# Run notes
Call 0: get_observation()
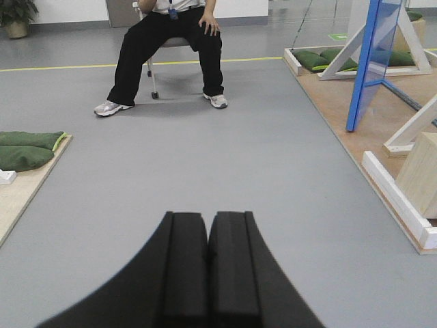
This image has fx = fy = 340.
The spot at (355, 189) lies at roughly 1.5 m from the camera.
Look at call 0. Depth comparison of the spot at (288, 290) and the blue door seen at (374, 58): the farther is the blue door seen at (374, 58).
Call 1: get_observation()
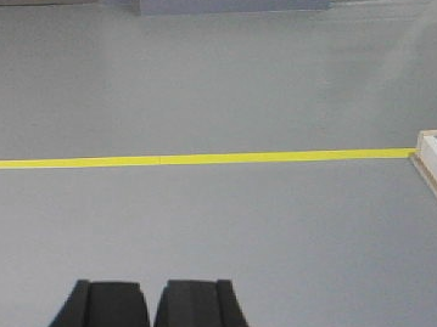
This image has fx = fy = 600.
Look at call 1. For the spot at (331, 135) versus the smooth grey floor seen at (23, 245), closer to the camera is the smooth grey floor seen at (23, 245).
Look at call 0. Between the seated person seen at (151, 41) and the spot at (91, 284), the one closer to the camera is the spot at (91, 284).
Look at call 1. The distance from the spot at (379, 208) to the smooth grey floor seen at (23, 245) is 0.9 m.
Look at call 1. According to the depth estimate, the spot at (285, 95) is 2.3 m from the camera.
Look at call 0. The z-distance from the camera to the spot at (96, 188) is 1.6 m.
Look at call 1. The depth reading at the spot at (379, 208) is 1.7 m.
